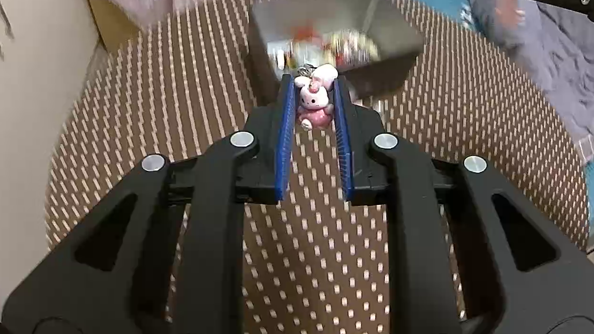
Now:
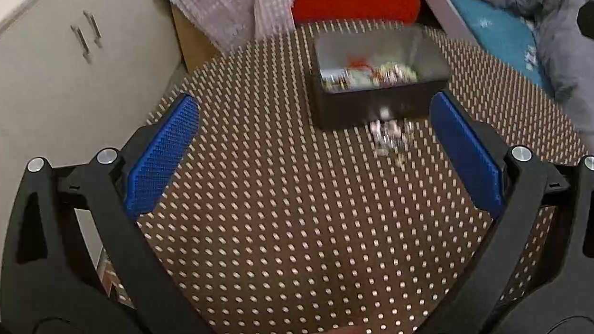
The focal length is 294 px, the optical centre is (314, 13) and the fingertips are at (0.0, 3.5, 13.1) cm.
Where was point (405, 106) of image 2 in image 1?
[371, 85]
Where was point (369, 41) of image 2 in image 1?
[311, 8]
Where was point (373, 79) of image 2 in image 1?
[324, 53]
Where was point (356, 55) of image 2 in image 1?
[300, 25]
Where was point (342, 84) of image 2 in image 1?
[288, 59]
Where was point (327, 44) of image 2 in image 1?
[264, 14]
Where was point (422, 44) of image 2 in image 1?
[379, 11]
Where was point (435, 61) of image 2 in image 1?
[400, 32]
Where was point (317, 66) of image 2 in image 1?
[259, 41]
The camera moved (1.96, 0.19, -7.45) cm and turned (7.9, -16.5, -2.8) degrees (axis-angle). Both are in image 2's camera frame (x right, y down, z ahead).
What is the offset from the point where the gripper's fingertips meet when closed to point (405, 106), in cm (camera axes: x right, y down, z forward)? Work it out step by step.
Same point in image 1: (371, 85)
Lens distortion: too large to triangulate
Depth ≈ 29.4 cm
Right of the camera ≈ 9.9 cm
Down from the camera ≈ 10.1 cm
Offset = (right, down, depth) - fingertips = (9.9, 10.1, 29.4) - (0.0, 3.5, 13.1) = (9.9, 6.6, 16.3) cm
Between the fingers? no
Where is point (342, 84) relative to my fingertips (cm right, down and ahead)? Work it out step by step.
Same point in image 1: (288, 59)
Lens distortion: small
With the camera's turn undone = (288, 59) rotated by (-7.9, 16.5, 2.8) degrees = (371, 104)
Parallax in x = 371 - 342 = 29 px
Pixels from centre = 371 - 314 = 57 px
Depth = (focal length * move right - pixels from centre * move ahead) / parallax = (294 * 1.96 - 57 * (-7.45)) / 29 = (576.24 - (-424.65)) / 29 = 1000.89 / 29 = 34.5 cm
Right of the camera ≈ 3.4 cm
Down from the camera ≈ 8.6 cm
Offset = (right, down, depth) - fingertips = (3.4, 8.6, 34.5) - (0.0, 3.5, 13.1) = (3.4, 5.1, 21.4) cm
Between the fingers? no
